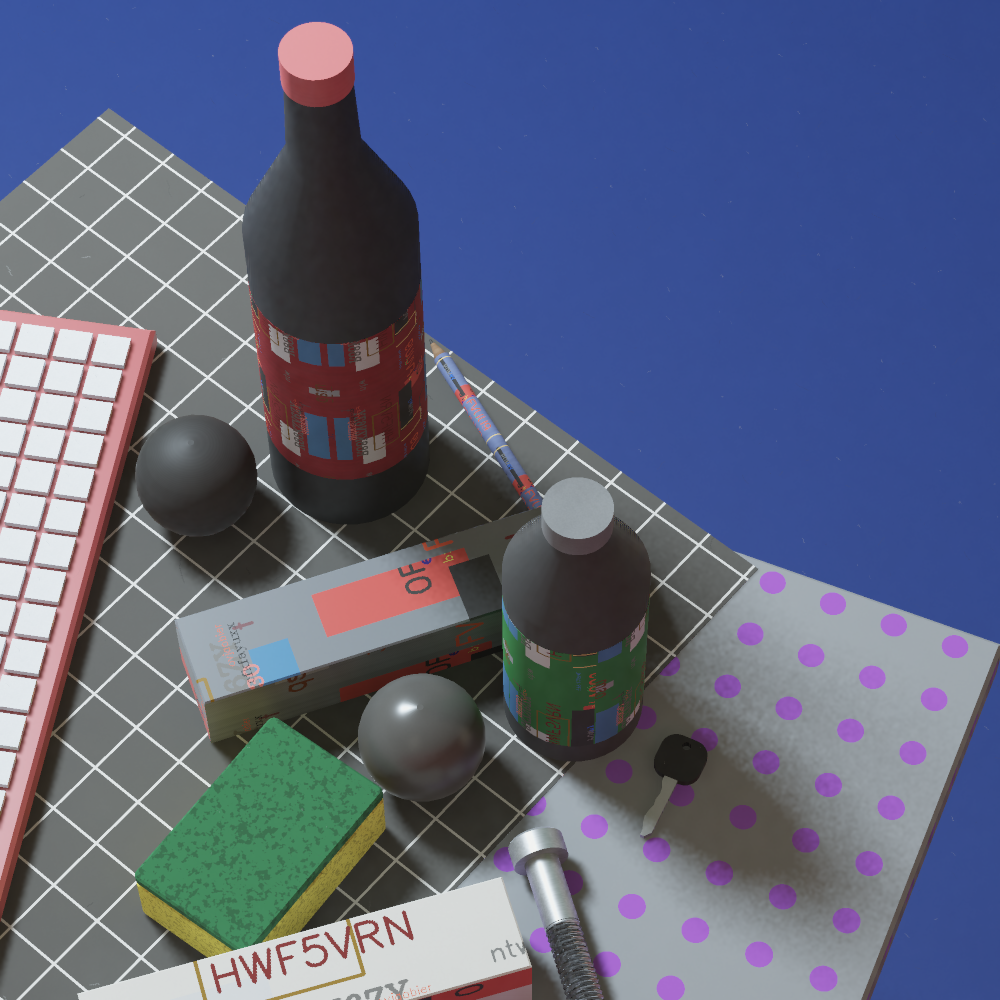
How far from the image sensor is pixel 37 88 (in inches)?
100.26

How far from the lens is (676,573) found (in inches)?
60.15

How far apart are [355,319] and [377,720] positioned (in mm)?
176

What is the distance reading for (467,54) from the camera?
100.84 inches

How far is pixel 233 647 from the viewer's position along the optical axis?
1465 millimetres

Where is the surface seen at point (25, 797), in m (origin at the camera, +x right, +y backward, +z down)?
(-0.211, -1.454, 0.132)

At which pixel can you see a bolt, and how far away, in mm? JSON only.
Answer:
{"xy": [556, 908], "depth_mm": 1417}

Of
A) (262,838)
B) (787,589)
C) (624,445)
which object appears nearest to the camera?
(262,838)

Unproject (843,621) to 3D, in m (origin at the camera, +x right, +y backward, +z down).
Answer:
(0.159, -1.514, 0.056)

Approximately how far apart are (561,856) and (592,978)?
0.204 feet

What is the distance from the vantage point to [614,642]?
1.39 metres

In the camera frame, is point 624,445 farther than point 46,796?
Yes

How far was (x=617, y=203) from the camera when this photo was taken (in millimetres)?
2483

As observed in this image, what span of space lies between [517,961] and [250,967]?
0.11 metres

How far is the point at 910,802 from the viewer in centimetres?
146.5

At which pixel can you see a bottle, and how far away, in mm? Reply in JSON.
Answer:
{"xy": [336, 299], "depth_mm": 1388}

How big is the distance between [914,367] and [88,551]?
101.9 centimetres

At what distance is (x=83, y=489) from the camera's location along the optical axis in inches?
60.42

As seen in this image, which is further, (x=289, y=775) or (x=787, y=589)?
(x=787, y=589)
